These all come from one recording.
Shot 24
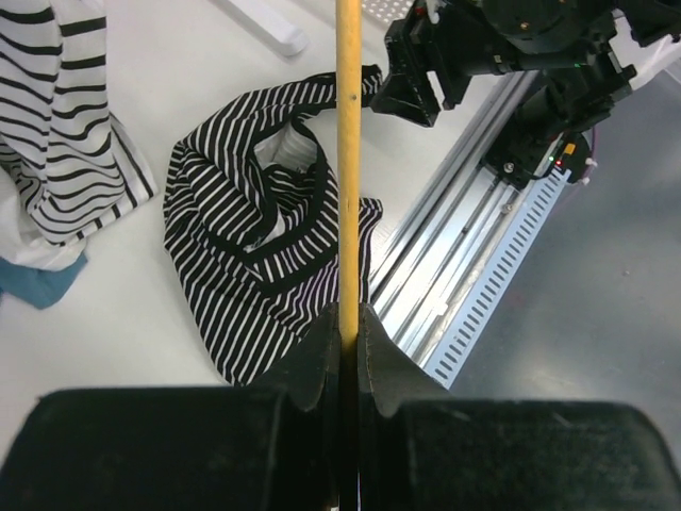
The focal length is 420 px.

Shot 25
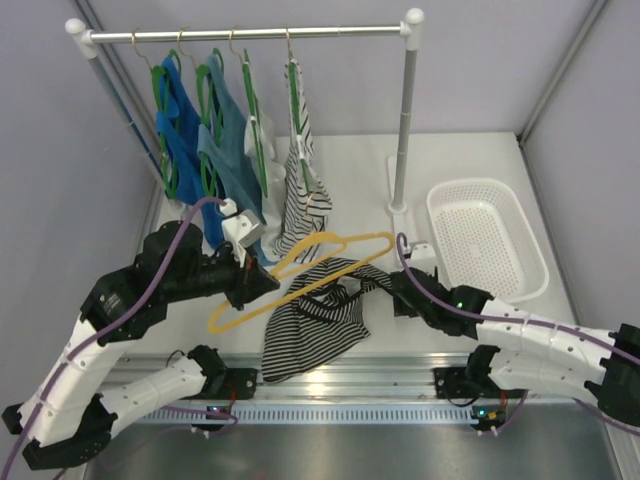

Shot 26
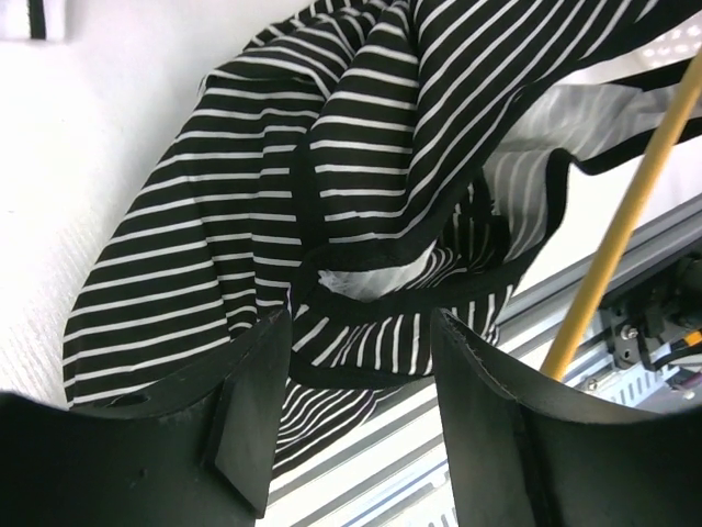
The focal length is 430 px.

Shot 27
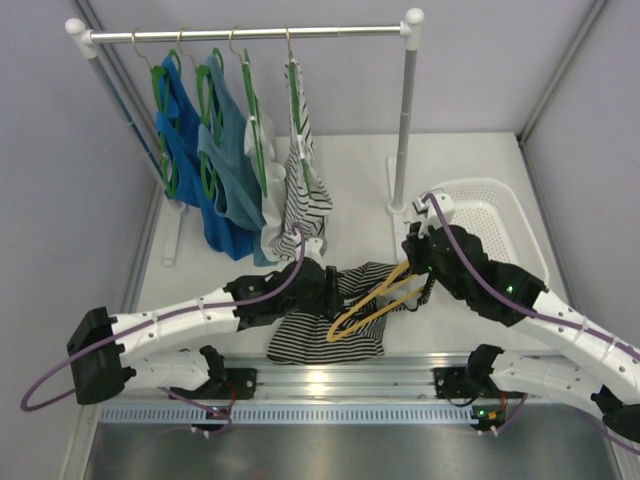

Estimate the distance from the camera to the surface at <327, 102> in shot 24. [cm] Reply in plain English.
Relative to the camera, the surface at <327, 102> in shot 24 sits at a depth of 44.7 centimetres.
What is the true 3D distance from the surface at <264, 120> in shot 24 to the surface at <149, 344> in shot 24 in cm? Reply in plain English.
The surface at <149, 344> in shot 24 lies at a distance from the surface at <264, 120> in shot 24 of about 25.1 centimetres.
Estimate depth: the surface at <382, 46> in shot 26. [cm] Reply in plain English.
Relative to the camera, the surface at <382, 46> in shot 26 sits at a depth of 17.5 centimetres.
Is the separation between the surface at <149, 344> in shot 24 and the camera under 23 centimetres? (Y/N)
N
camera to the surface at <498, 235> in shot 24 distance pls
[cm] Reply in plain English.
In camera coordinates, the surface at <498, 235> in shot 24 has a depth of 53.1 centimetres.
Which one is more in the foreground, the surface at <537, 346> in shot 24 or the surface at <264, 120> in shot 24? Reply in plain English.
Comparing the surface at <537, 346> in shot 24 with the surface at <264, 120> in shot 24, the nearer to the camera is the surface at <264, 120> in shot 24.
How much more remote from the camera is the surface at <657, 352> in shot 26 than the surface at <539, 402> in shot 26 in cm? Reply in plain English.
Along the optical axis, the surface at <657, 352> in shot 26 is offset behind the surface at <539, 402> in shot 26 by 30.3 centimetres.
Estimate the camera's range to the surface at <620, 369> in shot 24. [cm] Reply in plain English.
The range from the camera to the surface at <620, 369> in shot 24 is 53.9 centimetres.
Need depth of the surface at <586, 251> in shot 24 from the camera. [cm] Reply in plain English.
Seen from the camera, the surface at <586, 251> in shot 24 lies at a depth of 56.0 centimetres.
